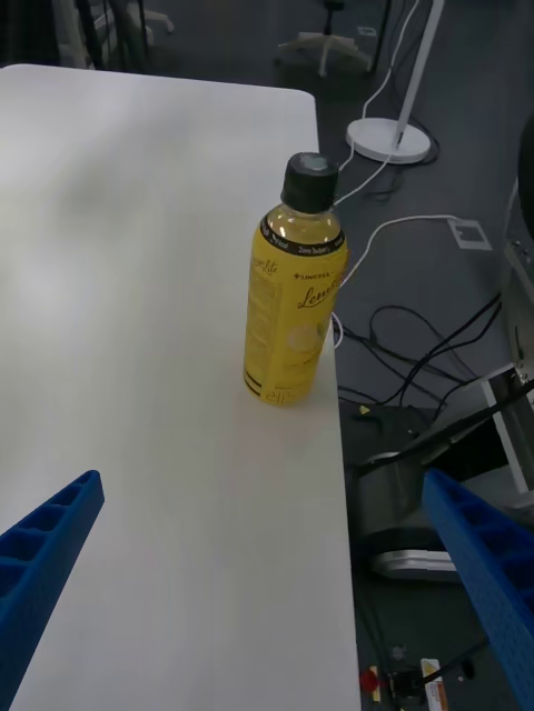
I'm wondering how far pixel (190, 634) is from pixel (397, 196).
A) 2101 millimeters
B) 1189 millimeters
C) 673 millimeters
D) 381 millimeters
A) 2101 millimeters
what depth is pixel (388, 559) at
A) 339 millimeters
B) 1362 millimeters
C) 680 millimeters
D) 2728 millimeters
C) 680 millimeters
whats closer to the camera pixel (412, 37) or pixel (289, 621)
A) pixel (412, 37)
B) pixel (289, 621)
B) pixel (289, 621)
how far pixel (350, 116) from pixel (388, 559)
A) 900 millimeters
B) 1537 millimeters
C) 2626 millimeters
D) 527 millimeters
C) 2626 millimeters
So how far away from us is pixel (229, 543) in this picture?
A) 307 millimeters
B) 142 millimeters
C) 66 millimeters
A) 307 millimeters
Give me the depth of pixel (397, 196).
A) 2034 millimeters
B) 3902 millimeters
A) 2034 millimeters
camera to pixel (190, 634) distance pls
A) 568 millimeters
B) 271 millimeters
B) 271 millimeters
